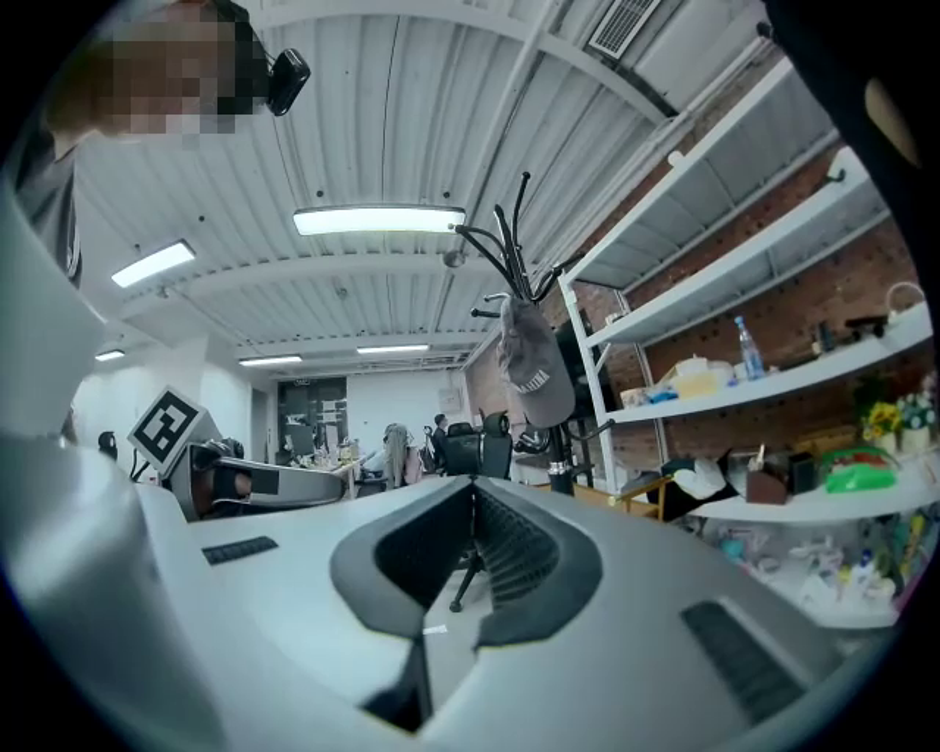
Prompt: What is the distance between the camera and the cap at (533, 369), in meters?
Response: around 0.401 meters

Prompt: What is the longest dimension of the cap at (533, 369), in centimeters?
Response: around 27.5 centimeters

